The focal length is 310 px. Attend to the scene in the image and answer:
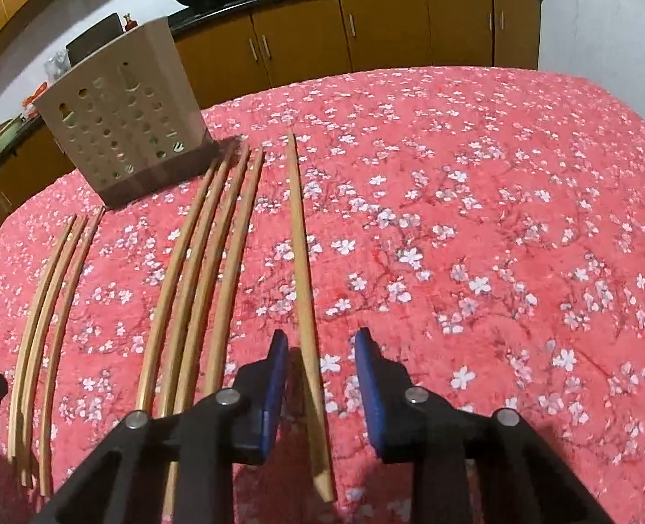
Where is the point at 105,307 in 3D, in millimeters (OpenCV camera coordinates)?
(-151, 31, 172)

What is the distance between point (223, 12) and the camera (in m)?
0.898

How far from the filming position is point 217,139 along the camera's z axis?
0.945ft

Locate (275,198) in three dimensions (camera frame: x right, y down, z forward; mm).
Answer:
(-32, -43, 204)

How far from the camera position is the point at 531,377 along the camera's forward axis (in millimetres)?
104

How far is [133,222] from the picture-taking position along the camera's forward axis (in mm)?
225

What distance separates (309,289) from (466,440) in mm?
104

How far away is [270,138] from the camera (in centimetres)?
26.4

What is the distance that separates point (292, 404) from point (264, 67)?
139.5cm

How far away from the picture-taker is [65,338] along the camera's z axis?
0.160 meters

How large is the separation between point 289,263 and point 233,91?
1.344 metres

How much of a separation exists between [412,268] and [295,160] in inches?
5.18

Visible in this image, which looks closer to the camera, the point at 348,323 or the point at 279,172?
the point at 348,323

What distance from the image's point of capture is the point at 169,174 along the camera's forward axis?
0.244m

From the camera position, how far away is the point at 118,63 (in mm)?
153

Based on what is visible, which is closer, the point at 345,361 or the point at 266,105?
the point at 345,361

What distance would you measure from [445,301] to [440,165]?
11.1 cm

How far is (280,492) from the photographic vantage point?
0.317ft

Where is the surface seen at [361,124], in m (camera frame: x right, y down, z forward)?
(0.035, -0.122, 0.252)

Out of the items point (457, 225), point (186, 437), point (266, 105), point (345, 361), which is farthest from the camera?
point (266, 105)

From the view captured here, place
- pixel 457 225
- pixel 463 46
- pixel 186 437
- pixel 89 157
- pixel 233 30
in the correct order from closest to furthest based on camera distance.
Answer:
pixel 186 437, pixel 457 225, pixel 89 157, pixel 233 30, pixel 463 46

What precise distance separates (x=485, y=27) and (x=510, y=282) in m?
1.681

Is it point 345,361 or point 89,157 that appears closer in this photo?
point 345,361
